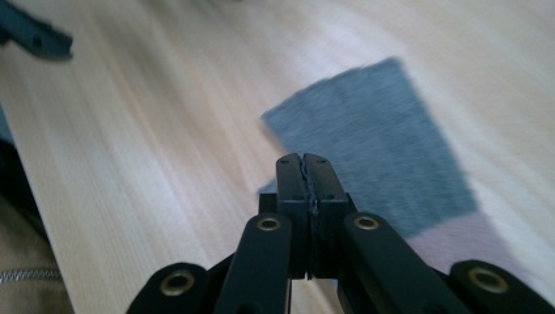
(1) So how far away from us is the point at (541,131) in this picture? No need to be exact.
Solution: approximately 0.16 metres
(2) The point at (424,232): less than 0.27 metres from camera?
Solution: yep
(3) The flat grey cloth at (378,151) — depth? No need to be exact.
Solution: approximately 0.16 metres
(4) Judging from the image, how far is the point at (465,50) from the flat grey cloth at (378,151)? No need to be exact.
Solution: approximately 0.09 metres
(5) Give me the depth of the point at (465,50). No need to be exact.
Solution: approximately 0.18 metres
